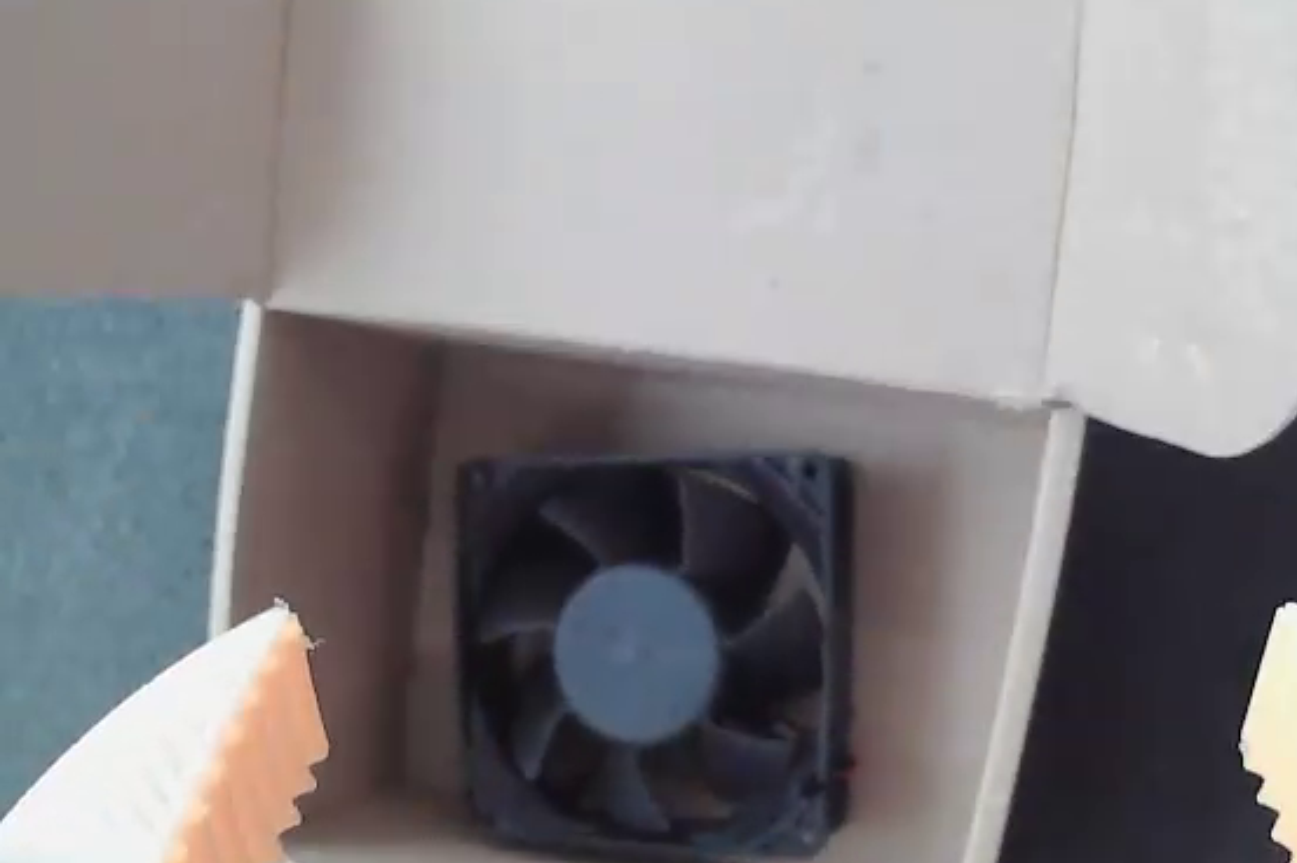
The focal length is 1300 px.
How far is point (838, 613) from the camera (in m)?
0.306
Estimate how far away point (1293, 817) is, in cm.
11.3
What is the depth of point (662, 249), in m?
0.234
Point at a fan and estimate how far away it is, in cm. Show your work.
Location: (646, 657)
Endpoints: (465, 655), (845, 655)
Size in pixels = 845 − 465 = 380 px
True size ≈ 9.5 cm
Distance = focal length × true size ÷ size in pixels = 1300 × 9.5 ÷ 380 = 32.5 cm
